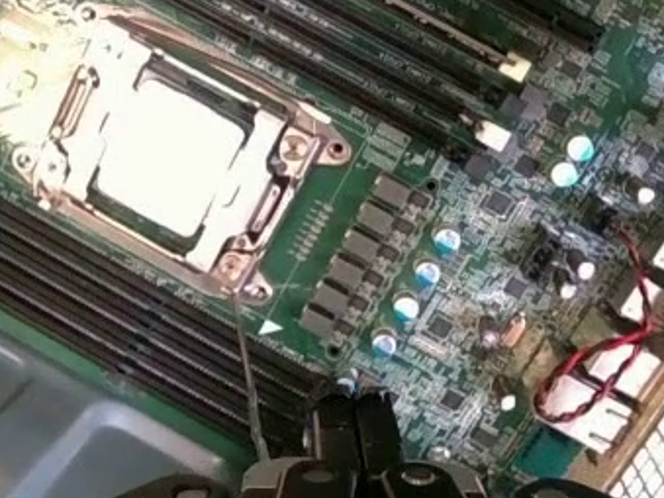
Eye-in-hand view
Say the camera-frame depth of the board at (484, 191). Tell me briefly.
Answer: Somewhere near 25.0 centimetres.
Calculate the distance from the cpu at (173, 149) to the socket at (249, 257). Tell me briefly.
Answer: Estimated: 4.4 centimetres.
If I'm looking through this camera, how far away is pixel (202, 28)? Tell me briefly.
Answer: Around 24.3 centimetres.
